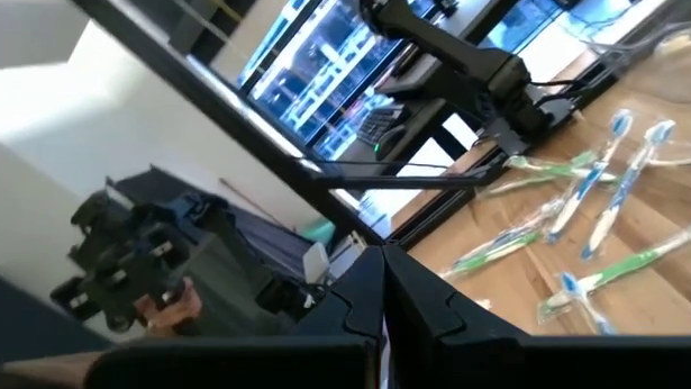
nearest to cam (the spot at column 42, row 42|the spot at column 151, row 121) = The spot at column 42, row 42.
more distant of the spot at column 320, row 138 / the spot at column 633, row 350 = The spot at column 320, row 138.
camera-to-spot at column 296, row 15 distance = 3.35 meters.
direct distance the spot at column 633, row 350–the spot at column 151, row 121 = 3.95 meters.
the spot at column 263, row 179 depth (from camera) = 3.69 meters.
